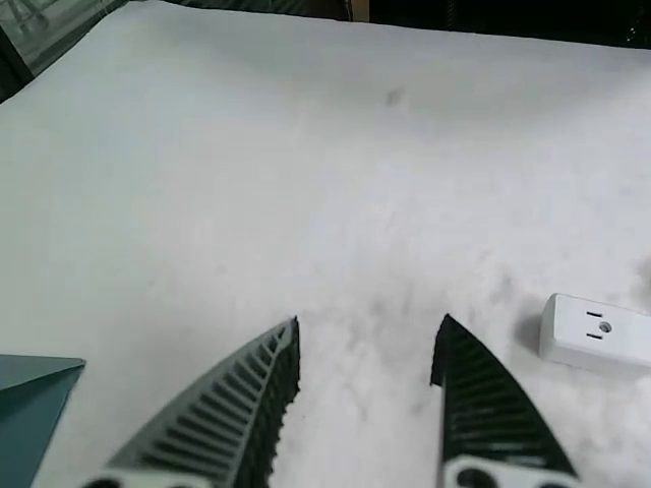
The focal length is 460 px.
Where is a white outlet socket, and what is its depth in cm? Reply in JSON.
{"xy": [595, 329], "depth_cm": 22.1}
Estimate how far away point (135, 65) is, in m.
0.453
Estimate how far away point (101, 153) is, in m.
0.372
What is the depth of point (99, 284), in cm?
29.1
